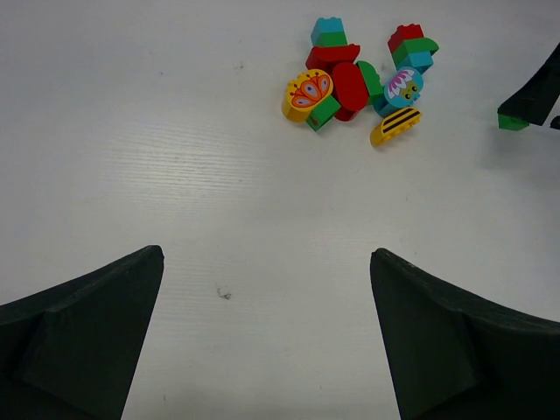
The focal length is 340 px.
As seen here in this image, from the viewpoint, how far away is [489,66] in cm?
48.1

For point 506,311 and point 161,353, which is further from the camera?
point 161,353

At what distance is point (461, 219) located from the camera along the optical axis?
434 mm

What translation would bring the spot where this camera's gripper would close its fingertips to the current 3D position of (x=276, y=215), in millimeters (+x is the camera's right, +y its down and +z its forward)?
(5, -16, 245)

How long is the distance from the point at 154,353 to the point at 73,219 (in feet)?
0.54

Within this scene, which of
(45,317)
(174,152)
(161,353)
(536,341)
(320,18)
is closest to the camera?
(536,341)

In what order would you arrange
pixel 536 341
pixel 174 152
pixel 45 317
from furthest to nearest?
pixel 174 152 > pixel 45 317 > pixel 536 341

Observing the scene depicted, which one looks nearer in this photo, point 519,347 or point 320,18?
point 519,347

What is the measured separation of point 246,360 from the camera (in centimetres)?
36.4

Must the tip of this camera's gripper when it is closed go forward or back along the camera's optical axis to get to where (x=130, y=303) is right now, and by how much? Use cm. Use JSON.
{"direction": "back", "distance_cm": 3.2}

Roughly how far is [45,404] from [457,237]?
1.480 ft

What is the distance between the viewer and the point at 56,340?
0.08m

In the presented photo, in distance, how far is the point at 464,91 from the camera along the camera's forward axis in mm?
467

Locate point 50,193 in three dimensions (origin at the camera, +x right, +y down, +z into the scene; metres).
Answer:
(-0.239, -0.023, 0.357)

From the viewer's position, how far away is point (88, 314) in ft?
0.30

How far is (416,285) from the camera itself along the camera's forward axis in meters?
0.10

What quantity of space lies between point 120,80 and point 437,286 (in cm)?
40.7

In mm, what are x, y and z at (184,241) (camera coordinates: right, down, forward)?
(-100, 28, 373)

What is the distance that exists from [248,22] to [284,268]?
31.0 centimetres

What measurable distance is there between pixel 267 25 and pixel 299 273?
12.31 inches

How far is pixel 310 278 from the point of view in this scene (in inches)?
15.34

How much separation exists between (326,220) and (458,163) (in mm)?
200

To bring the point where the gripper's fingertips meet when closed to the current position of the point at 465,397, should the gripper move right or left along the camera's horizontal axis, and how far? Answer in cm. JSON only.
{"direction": "right", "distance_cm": 4.7}

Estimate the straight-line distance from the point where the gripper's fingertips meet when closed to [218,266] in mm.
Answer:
236

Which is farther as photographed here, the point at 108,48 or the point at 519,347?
the point at 108,48

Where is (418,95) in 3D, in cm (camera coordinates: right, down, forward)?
(17.6, -14.8, 42.1)

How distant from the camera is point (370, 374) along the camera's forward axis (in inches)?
15.12
